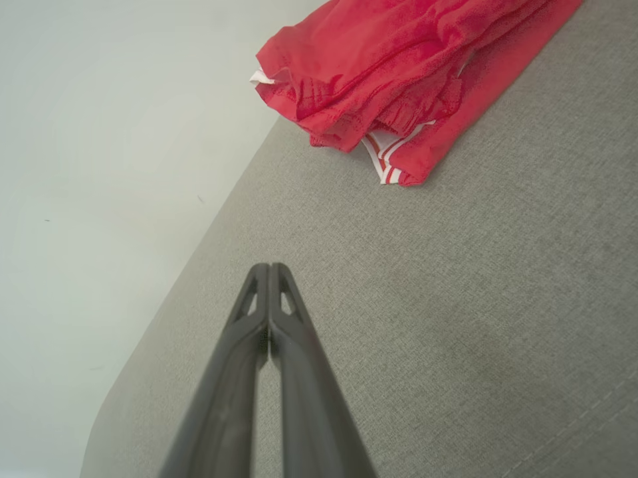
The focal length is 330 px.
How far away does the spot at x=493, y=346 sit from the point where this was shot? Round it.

approximately 6 in

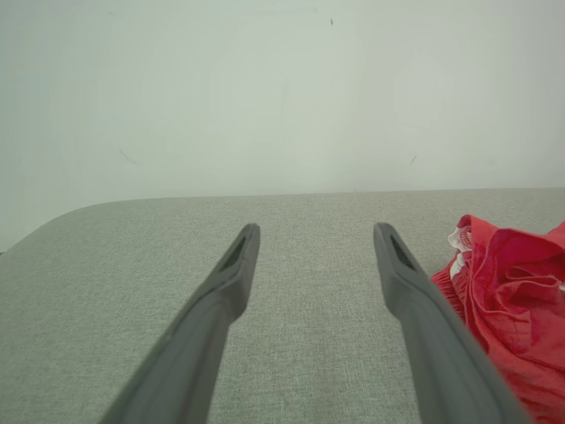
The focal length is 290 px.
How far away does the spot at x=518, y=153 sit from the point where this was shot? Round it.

approximately 21 in

